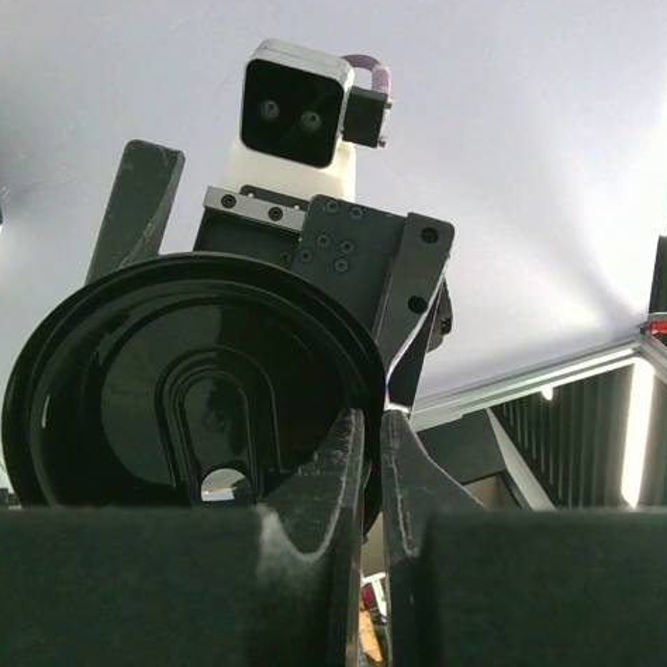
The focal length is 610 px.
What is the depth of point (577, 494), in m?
4.746
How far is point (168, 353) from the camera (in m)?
0.150
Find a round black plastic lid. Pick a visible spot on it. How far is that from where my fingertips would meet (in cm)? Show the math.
Where the fingertips would meet: at (375, 412), depth ~ 14.9 cm
Round black plastic lid: at (193, 370), depth ~ 15.2 cm
Forward = object depth - fingertip depth = 15.2 - 14.9 = 0.3 cm
Right of the fingertips ~ -4.6 cm
Down from the fingertips ~ -1.0 cm
Straight-line distance = sqrt(forward**2 + right**2 + down**2) = sqrt(0.3**2 + (-4.6)**2 + (-1.0)**2) = 4.7 cm
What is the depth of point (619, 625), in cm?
3.1
